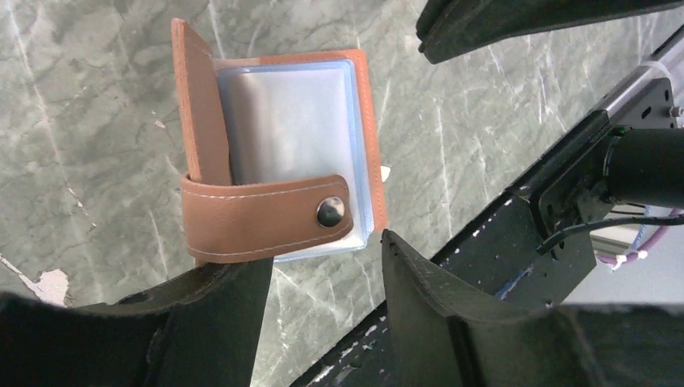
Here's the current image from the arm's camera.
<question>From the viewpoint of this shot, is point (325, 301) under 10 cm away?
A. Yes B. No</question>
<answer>B. No</answer>
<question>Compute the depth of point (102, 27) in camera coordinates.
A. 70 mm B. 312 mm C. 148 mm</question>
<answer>C. 148 mm</answer>
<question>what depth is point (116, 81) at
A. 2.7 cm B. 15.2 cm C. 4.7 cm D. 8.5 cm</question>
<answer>B. 15.2 cm</answer>
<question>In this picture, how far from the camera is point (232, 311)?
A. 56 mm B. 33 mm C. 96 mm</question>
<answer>C. 96 mm</answer>
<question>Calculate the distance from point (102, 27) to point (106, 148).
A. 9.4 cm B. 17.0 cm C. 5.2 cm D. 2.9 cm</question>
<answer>C. 5.2 cm</answer>
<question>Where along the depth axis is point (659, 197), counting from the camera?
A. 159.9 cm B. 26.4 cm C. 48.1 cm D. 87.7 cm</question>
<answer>B. 26.4 cm</answer>
